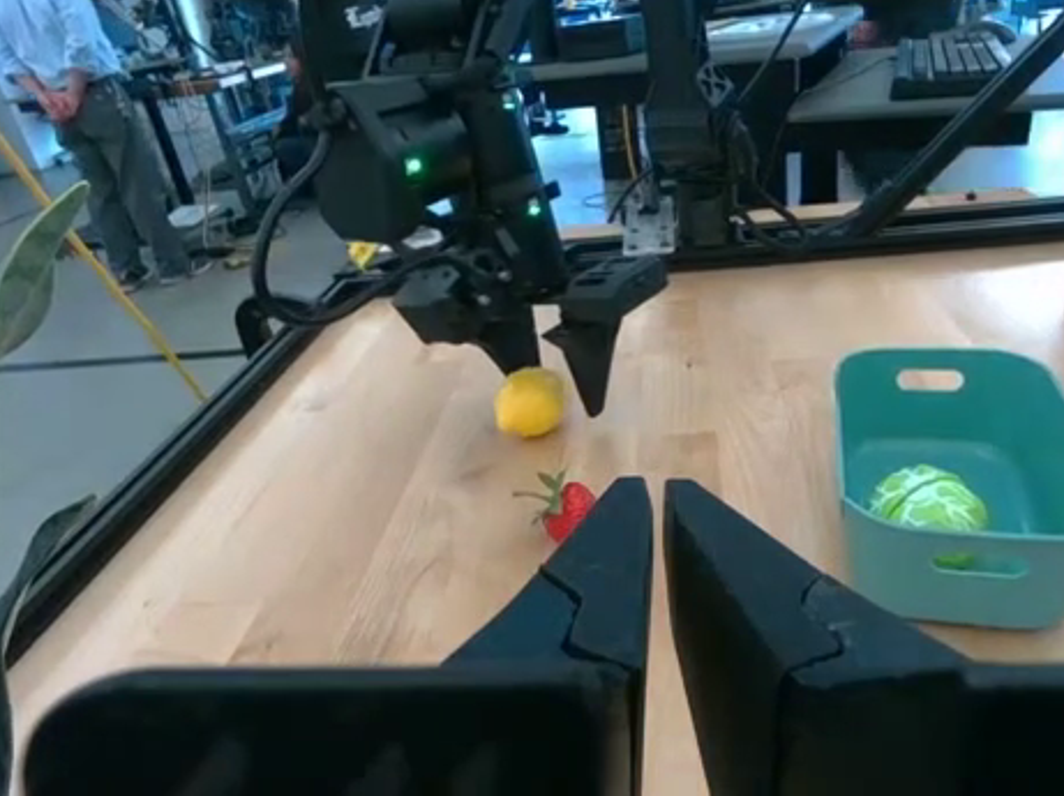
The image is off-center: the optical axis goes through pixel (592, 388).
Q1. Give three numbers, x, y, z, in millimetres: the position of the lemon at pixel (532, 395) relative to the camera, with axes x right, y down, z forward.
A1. [-37, 5, 463]

